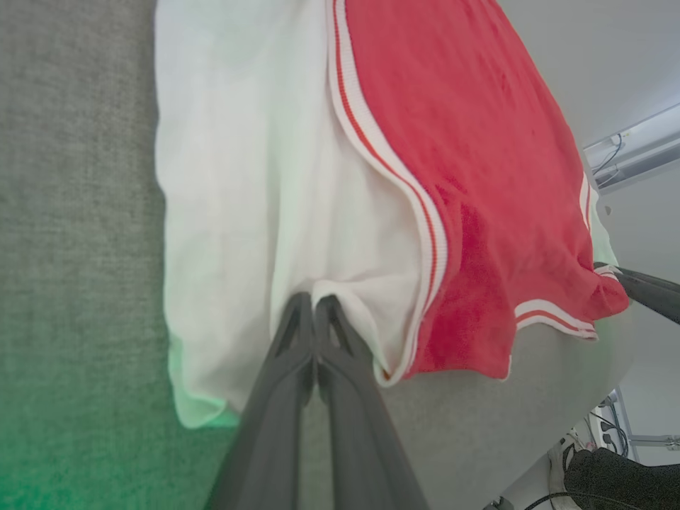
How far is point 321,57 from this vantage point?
121mm

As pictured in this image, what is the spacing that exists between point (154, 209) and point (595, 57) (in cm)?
110.7

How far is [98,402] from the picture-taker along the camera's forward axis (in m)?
0.072

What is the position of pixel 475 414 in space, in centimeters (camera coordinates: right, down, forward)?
(6.5, 7.7, 17.2)

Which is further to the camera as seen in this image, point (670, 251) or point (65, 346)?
point (670, 251)

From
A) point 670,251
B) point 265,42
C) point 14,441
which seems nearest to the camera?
point 14,441

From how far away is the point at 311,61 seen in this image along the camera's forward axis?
11.8cm

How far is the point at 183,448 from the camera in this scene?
8.1cm

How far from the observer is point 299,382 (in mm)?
70

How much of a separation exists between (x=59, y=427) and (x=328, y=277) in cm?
7.4

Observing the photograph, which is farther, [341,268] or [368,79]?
[368,79]

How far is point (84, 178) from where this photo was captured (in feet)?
0.245

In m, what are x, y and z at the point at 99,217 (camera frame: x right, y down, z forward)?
(-0.055, -0.009, 0.076)

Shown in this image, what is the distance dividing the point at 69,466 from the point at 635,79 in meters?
1.285

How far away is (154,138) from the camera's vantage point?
0.086m

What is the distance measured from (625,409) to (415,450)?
1382 mm

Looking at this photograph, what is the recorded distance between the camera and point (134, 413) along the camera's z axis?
7.6 centimetres

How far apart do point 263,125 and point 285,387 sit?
0.249 ft

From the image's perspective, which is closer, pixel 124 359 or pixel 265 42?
pixel 124 359

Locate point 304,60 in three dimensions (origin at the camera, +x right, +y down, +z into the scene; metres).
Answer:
(-0.012, -0.067, 0.116)

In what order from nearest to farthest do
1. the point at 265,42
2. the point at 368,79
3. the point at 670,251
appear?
the point at 265,42 < the point at 368,79 < the point at 670,251

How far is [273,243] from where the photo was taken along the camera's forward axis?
9.8cm

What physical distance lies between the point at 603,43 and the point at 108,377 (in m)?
1.111
